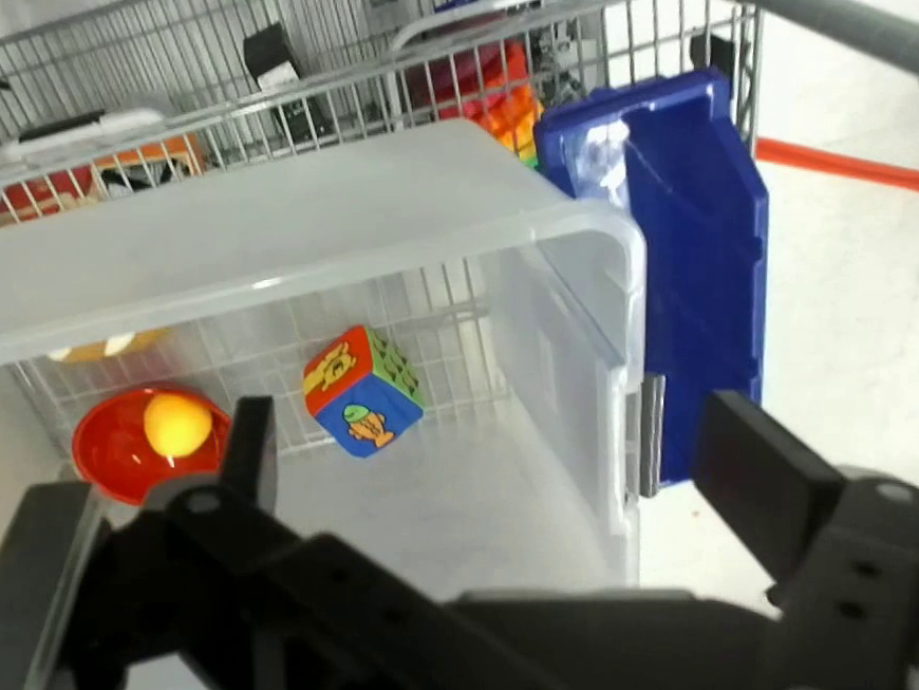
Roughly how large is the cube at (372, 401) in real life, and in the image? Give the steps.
True size ≈ 10.9 cm
Opposite edges: (324, 350), (401, 432)
Apparent size = sqrt((401 - 324)^2 + (432 - 350)^2) = 112 px
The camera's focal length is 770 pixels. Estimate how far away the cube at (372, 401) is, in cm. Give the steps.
Distance from the camera = focal length * true size / apparent size = 770 * 10.9 / 112 = 74.9 cm
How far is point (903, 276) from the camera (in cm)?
177.8
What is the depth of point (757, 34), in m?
0.653
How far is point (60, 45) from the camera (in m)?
1.345
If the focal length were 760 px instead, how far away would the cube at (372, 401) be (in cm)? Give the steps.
Distance from the camera = focal length * true size / apparent size = 760 * 10.9 / 112 = 74.0 cm
